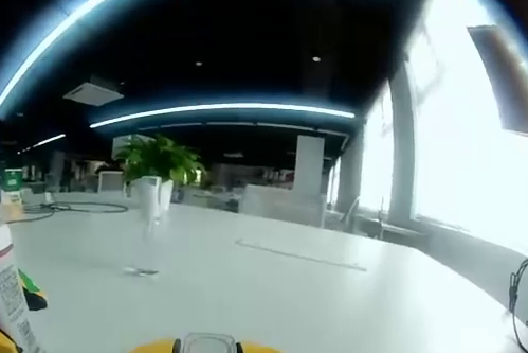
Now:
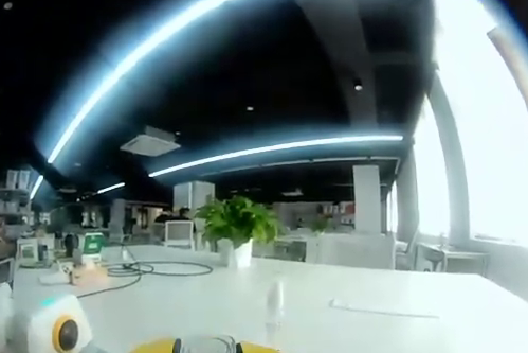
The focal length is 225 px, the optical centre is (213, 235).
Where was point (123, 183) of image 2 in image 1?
[63, 135]
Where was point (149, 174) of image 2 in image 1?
[90, 125]
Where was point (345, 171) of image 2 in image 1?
[289, 139]
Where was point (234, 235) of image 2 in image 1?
[152, 175]
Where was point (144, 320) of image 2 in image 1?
[37, 242]
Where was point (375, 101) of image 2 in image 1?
[331, 75]
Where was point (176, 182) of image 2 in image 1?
[115, 135]
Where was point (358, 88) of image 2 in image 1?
[315, 59]
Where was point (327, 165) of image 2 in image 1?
[271, 131]
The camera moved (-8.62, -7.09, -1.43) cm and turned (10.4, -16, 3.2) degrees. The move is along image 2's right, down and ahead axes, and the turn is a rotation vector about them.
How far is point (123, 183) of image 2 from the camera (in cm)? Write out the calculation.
In image 1: (63, 135)
Lens distortion: too large to triangulate
Depth by eye: about 487.4 cm
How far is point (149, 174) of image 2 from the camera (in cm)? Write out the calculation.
In image 1: (90, 125)
Lens distortion: too large to triangulate
Depth by eye: about 496.9 cm
